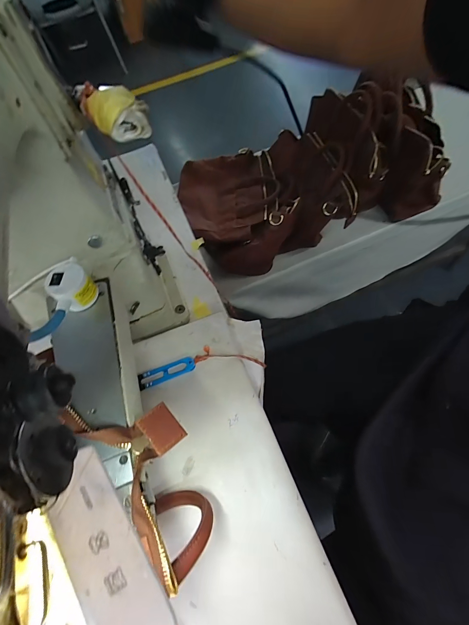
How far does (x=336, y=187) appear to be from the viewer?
0.65 m

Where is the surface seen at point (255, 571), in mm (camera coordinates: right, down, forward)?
(20, 248, 290)

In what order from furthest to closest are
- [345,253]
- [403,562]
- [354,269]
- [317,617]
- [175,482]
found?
[354,269] > [345,253] > [403,562] > [175,482] > [317,617]

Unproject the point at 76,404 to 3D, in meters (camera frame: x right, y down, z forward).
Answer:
(-0.130, 0.076, 0.249)

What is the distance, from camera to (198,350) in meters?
0.41

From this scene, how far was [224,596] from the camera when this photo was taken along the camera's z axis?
286 millimetres

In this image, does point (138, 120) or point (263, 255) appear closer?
point (138, 120)

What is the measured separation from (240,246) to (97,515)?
61.8cm

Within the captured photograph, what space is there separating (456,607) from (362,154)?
0.76m

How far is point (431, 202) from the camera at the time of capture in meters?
0.72

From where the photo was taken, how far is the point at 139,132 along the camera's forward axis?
247 mm

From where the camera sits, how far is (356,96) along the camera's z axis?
2.300 ft

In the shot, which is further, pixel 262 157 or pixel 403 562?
pixel 262 157

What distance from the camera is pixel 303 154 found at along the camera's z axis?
0.77 meters

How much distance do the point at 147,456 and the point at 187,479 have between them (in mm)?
138

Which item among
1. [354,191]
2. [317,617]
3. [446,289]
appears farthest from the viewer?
[446,289]

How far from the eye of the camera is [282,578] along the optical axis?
0.935ft

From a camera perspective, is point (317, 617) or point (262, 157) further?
point (262, 157)

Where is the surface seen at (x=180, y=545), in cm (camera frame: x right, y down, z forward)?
(-5.6, 23.9, 31.2)

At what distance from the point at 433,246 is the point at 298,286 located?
0.53 meters

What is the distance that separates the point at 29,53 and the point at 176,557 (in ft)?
1.26

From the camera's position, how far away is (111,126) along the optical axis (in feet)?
0.78

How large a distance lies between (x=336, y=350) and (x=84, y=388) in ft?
1.34
